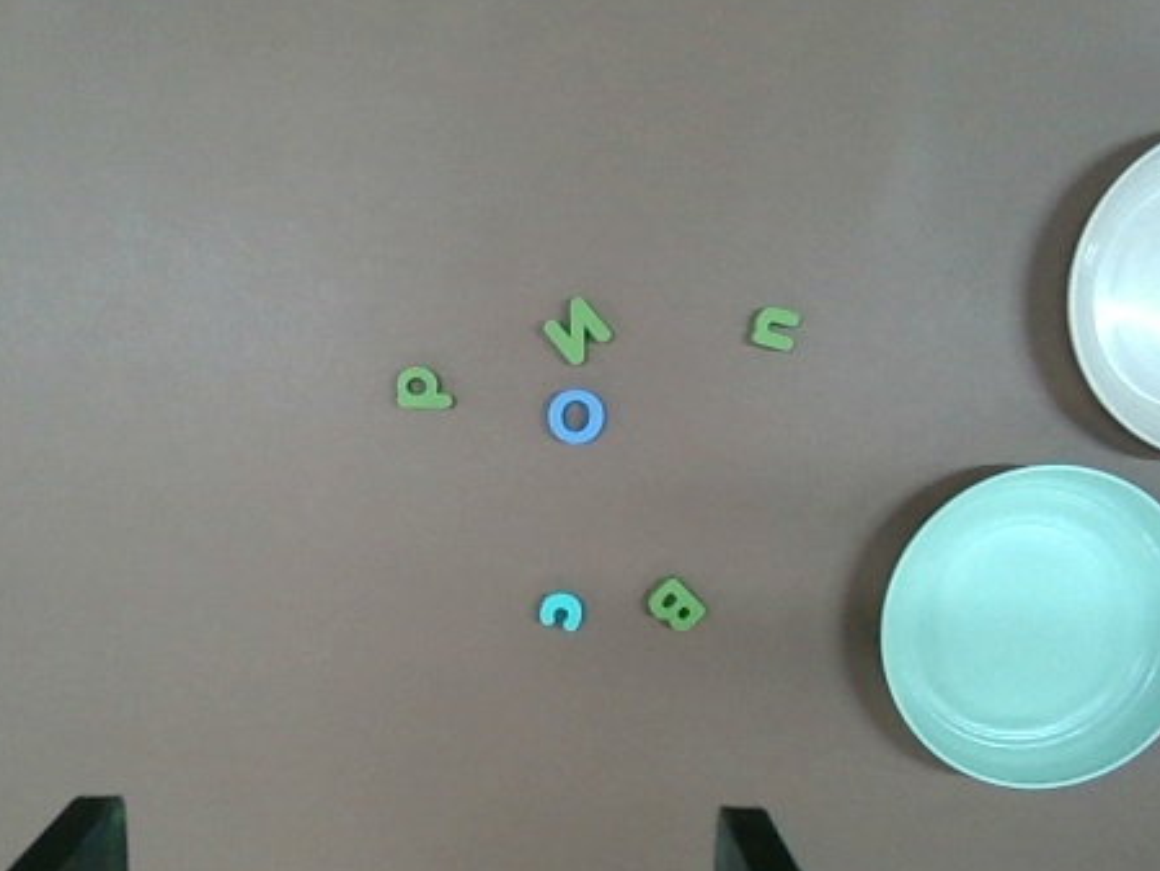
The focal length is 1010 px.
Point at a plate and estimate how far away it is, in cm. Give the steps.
Position in the image: (1042, 621)
Endpoints: (1045, 466), (1045, 787)
Size in pixels = 787 - 466 = 321 px
Real size: about 19.8 cm
Distance = focal length * real size / size in pixels = 1010 * 19.8 / 321 = 62.3 cm
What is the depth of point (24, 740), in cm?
62.1
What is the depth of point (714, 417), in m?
0.61
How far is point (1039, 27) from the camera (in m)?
0.59
